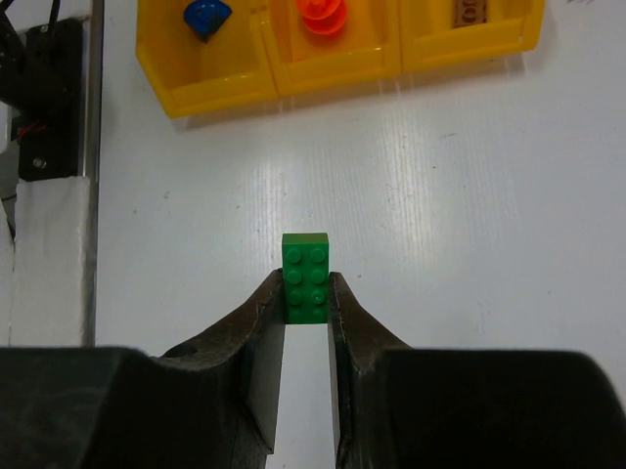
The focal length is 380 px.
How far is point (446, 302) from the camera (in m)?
0.344
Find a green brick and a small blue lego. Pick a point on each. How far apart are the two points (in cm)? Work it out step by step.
Green brick: at (305, 249), depth ~ 12.9 cm
Small blue lego: at (205, 15), depth ~ 41.9 cm
Gap across the image ~ 27.4 cm
Depth gap = 41.9 - 12.9 = 29.0 cm
Straight-line distance = sqrt(gap across the image**2 + depth gap**2) = sqrt(27.4**2 + 29.0**2) = 39.9 cm
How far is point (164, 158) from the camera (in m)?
0.420
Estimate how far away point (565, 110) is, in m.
0.355
